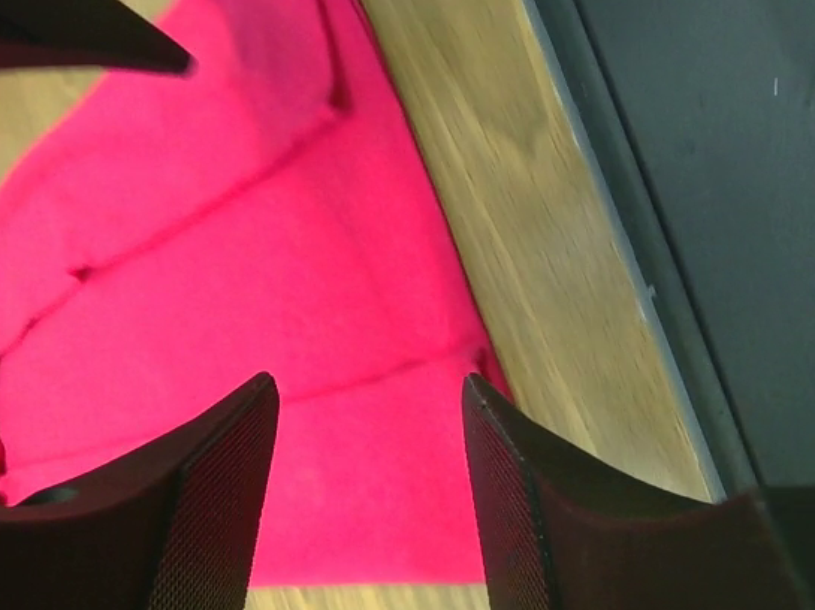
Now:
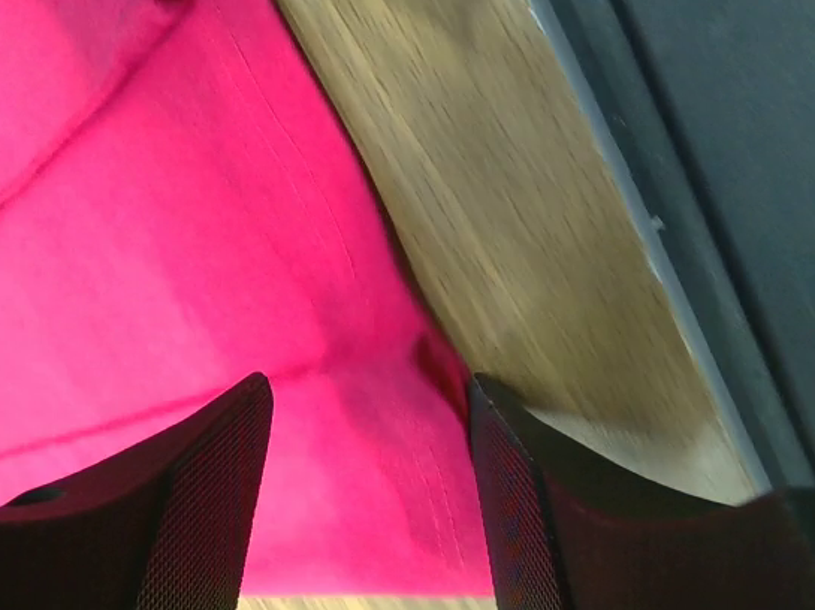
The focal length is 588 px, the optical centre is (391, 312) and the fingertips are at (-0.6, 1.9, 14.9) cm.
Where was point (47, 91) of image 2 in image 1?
[228, 158]
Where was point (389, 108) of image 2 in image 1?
[472, 191]
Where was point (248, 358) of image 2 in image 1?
[332, 367]
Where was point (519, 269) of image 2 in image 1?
[548, 308]
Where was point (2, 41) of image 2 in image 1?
[205, 123]
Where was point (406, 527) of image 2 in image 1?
[436, 518]
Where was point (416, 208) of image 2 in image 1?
[480, 260]
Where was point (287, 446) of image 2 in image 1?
[345, 445]
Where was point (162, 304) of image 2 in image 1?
[269, 322]
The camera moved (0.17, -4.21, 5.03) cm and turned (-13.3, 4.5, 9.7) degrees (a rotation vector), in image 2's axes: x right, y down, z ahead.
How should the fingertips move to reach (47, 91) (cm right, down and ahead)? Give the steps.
In image 1: (228, 158)
Lens distortion: small
Without the rotation = (228, 158) rotated by (13.3, -4.5, -9.7) degrees = (120, 32)
Parallax in x = 120 - 47 = 73 px
Pixels from centre = 120 - 391 = -271 px
Depth = (focal length * move right - pixels from centre * move ahead) / parallax = (588 * 0.17 - (-271) * 5.03) / 73 = (99.96 - (-1363.13)) / 73 = 1463.09 / 73 = 20.0 cm
Right of the camera ~ -11.9 cm
Down from the camera ~ -7.6 cm
Offset = (right, down, depth) - fingertips = (-11.9, -7.6, 20.0) - (-0.6, 1.9, 14.9) = (-11.3, -9.5, 5.1) cm
If I closed now, would that point be between the fingertips? no
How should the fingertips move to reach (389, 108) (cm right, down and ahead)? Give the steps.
In image 1: (472, 191)
Lens distortion: small
Without the rotation = (472, 191) rotated by (13.3, -4.5, -9.7) degrees = (395, 31)
Parallax in y = 31 - 108 = -77 px
Pixels from centre = 31 - 312 = -281 px
Depth = (focal length * move down - pixels from centre * move ahead) / parallax = (588 * (-4.21) - (-281) * 5.03) / (-77) = (-2475.48 - (-1413.43)) / (-77) = -1062.05 / (-77) = 13.8 cm
Right of the camera = (x - centre x) * depth / focal length = (389 - 391) * 13.8 / 588 = 0.0 cm
Down from the camera = (y - centre y) * depth / focal length = (108 - 312) * 13.8 / 588 = -4.8 cm
Offset = (right, down, depth) - fingertips = (0.0, -4.8, 13.8) - (-0.6, 1.9, 14.9) = (0.6, -6.7, -1.1) cm
If I closed now, would that point be between the fingertips? no
